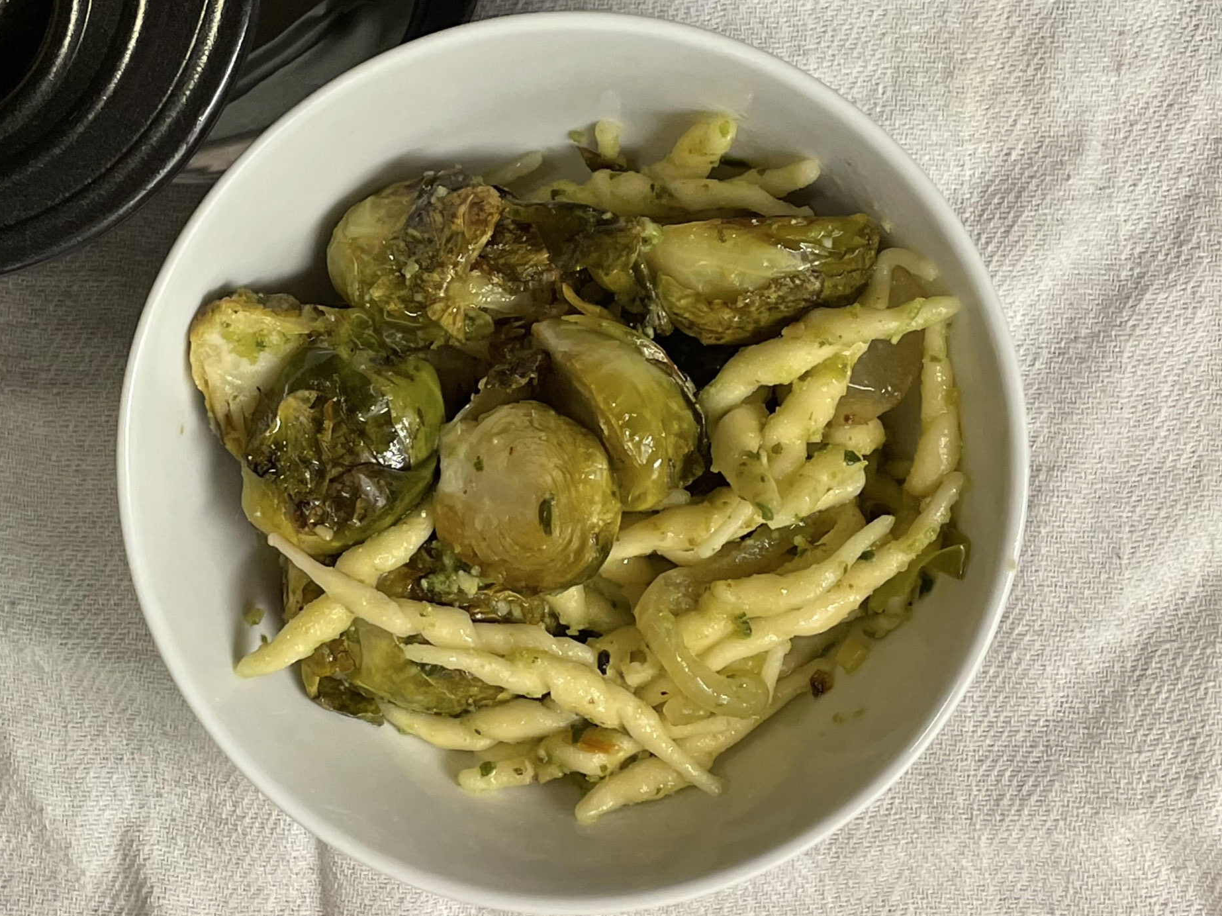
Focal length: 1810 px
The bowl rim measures 140 millimeters across.
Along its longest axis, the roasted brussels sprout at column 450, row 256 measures 44 millimeters.
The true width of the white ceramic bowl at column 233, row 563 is 145 millimeters.
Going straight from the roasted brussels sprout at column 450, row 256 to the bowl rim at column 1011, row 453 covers 93 millimeters.
